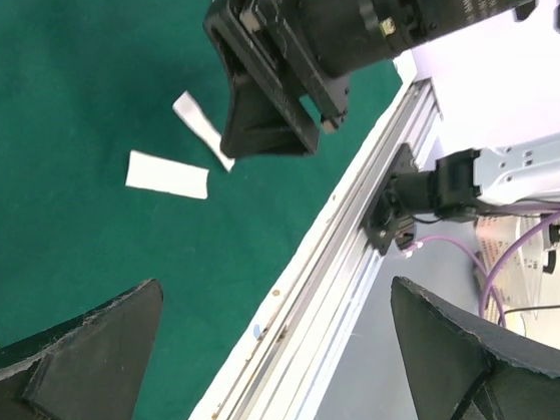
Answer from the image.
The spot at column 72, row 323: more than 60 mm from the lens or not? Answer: yes
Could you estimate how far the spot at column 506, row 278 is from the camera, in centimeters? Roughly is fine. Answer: 96 cm
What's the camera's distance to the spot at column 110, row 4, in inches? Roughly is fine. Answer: 11 in
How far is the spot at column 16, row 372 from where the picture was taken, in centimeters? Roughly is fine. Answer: 7 cm
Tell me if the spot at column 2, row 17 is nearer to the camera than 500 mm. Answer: yes
